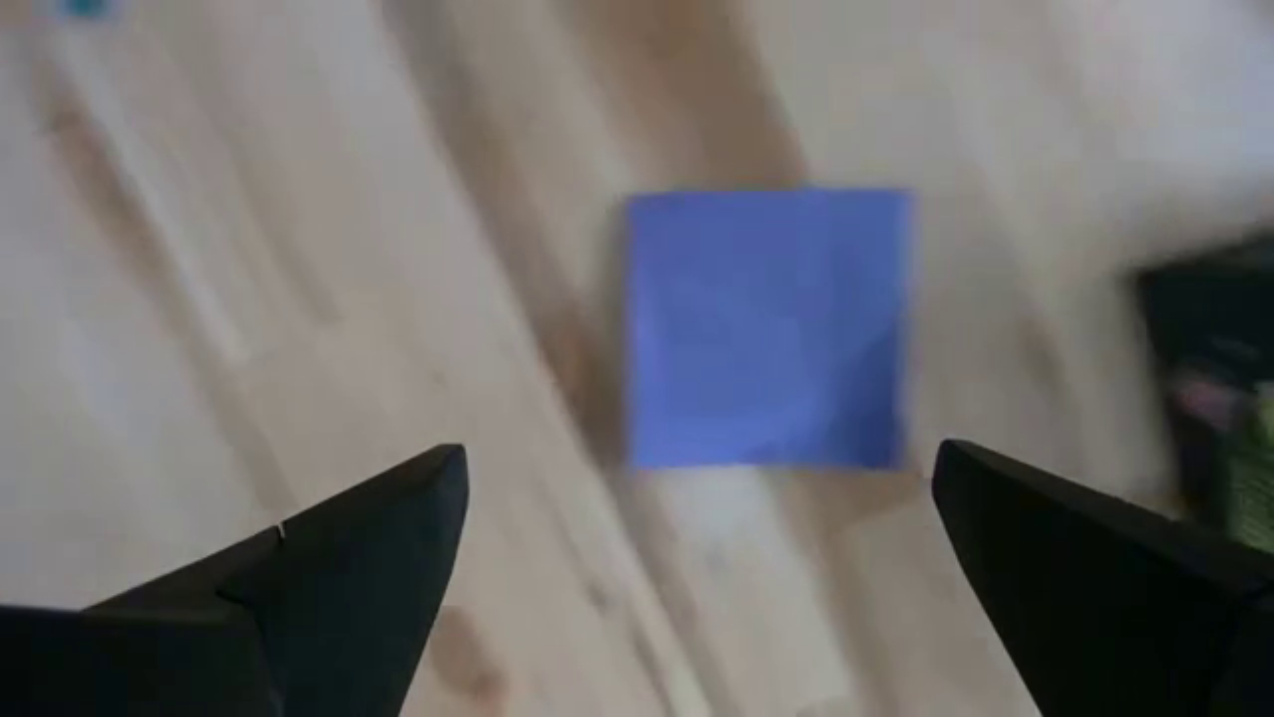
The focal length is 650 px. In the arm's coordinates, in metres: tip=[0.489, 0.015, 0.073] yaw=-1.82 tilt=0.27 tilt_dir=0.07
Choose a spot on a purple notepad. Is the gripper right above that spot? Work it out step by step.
Purple notepad: at (767, 269)
Going straight down, the gripper lands at: (710, 403)
Gap right in the image ≈ 0.015 m
Gap up in the image ≈ 0.037 m
Image right, in the arm's axes = (cos(yaw), sin(yaw)) = (cos(-1.82), sin(-1.82)) = (-0.247, -0.969)
Image up, in the arm's axes = (-sin(yaw), cos(yaw)) = (0.969, -0.247)
Move = gap right * image right + gap up * image up = 0.015 * (-0.247, -0.969) + 0.037 * (0.969, -0.247) = (0.032, -0.024) m
Target = tip + move = (0.489, 0.015) + (0.032, -0.024) = (0.521, -0.009) m
Distance to move = sqrt(0.032^2 + (-0.024)^2) = 0.040 m
Lined up (within 0.02 m)? 0.040 >= 0.02, so no
